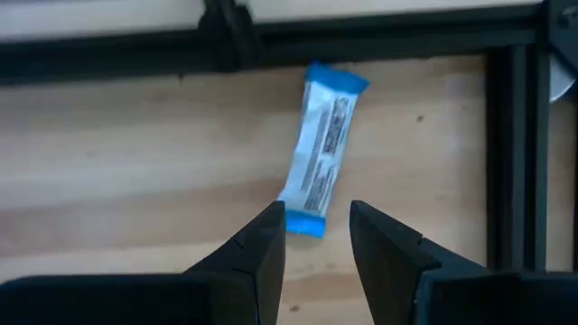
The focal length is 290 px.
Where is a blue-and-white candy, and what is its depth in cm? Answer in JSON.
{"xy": [322, 148], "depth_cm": 15.9}
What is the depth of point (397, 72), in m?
0.169
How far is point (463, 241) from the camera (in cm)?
18.2
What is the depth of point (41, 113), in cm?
16.3
